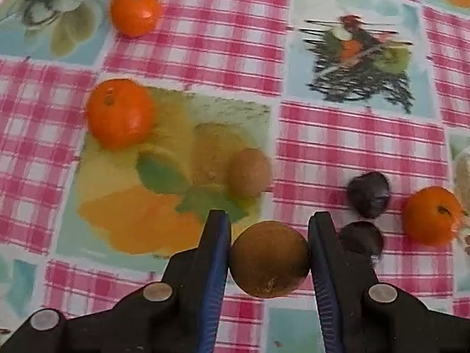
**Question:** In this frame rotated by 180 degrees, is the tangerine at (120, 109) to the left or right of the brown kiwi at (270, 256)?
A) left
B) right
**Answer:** B

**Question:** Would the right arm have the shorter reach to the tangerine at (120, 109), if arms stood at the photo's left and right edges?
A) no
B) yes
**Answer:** A

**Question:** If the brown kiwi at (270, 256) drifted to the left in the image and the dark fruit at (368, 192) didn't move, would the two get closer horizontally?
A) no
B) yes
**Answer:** A

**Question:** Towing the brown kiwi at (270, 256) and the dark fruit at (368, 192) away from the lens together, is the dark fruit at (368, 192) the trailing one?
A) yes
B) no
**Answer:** B

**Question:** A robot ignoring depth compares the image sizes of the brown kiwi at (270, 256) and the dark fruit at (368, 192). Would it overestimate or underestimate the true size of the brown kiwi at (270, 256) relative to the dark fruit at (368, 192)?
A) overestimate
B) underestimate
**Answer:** A

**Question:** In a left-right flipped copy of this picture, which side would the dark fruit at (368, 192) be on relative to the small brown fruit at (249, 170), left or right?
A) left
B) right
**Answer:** A

